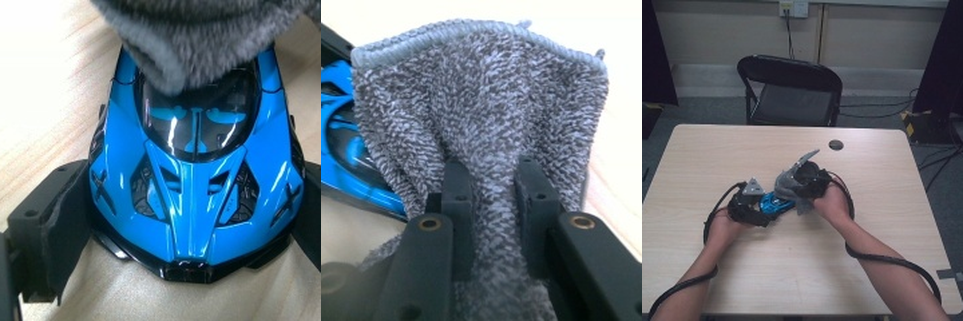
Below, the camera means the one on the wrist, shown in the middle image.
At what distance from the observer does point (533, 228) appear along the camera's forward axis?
0.252ft

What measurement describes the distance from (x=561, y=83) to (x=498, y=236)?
57 millimetres

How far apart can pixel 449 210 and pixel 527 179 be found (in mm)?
25

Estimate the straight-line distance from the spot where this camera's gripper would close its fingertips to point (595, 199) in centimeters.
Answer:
8.3

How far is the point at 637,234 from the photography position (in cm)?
16.3

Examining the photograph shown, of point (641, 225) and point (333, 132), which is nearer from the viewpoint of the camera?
point (333, 132)

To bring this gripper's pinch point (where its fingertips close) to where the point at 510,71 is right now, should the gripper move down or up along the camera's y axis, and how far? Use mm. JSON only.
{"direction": "up", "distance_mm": 35}

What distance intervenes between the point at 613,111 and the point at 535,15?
83mm

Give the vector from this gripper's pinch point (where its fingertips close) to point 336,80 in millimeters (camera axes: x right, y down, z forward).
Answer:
(-73, -46, 27)

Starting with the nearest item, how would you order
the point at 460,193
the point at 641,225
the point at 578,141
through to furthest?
the point at 460,193
the point at 578,141
the point at 641,225

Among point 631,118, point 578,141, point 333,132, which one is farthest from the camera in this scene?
point 631,118

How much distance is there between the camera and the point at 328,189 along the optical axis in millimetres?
123

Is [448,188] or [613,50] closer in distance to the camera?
[448,188]

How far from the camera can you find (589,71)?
0.332ft

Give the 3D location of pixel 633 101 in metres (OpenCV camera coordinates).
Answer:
(0.096, -0.038, 0.190)

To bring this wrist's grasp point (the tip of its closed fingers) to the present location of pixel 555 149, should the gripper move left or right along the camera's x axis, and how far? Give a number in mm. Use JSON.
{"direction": "right", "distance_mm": 24}

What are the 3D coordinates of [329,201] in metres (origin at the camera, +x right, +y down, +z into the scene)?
(-0.078, 0.021, 0.143)

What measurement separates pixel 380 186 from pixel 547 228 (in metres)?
0.079

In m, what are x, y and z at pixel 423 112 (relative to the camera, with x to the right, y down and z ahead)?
(-0.019, -0.016, 0.096)

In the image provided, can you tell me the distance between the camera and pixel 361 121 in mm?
96

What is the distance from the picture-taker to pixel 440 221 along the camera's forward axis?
0.230 feet

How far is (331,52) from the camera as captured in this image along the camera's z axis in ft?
0.467

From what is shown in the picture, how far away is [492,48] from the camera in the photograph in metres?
0.094

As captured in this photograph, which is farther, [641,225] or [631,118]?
[631,118]

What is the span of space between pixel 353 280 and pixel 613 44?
21.1 centimetres

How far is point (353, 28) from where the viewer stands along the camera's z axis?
0.176 m
